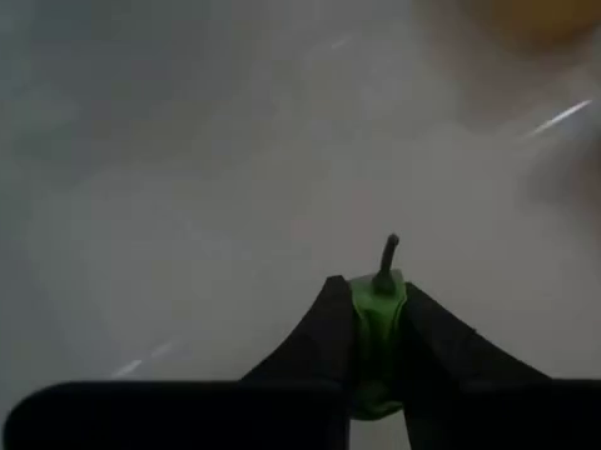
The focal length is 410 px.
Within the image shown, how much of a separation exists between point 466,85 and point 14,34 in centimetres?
23.3

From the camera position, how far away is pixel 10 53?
0.209 metres

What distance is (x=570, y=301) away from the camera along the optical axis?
7.31 inches

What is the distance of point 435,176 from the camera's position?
0.661 ft

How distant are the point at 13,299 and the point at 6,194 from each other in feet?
0.153

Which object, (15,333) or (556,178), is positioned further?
(556,178)

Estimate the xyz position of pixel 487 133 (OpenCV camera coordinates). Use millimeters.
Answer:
(101, -50, 212)

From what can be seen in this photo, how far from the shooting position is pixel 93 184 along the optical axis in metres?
0.190

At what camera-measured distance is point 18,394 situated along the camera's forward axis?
163mm

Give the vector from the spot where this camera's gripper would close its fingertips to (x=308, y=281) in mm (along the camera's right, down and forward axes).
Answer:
(-16, 6, 74)

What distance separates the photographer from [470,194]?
200mm

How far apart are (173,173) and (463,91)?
0.159 meters

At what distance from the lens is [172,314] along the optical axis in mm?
175

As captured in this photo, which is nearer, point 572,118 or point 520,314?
point 520,314

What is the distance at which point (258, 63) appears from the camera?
217 mm

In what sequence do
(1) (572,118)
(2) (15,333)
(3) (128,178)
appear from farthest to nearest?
(1) (572,118) > (3) (128,178) > (2) (15,333)

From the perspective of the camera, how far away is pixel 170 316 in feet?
0.573

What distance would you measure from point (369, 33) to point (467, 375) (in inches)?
8.45

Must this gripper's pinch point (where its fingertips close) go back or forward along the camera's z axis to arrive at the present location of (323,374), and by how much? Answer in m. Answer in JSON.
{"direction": "back", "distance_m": 0.048}

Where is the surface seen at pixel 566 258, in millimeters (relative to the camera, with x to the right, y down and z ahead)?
(133, 17, 192)

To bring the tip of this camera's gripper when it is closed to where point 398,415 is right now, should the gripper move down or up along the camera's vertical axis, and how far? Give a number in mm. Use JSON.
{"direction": "down", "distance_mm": 61}

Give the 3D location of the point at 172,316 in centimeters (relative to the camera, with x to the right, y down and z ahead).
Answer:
(-5.3, 3.8, 17.5)

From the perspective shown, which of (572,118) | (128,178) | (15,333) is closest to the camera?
(15,333)

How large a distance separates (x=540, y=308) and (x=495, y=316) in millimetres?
24

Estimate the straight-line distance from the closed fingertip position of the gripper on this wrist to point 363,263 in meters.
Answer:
0.079
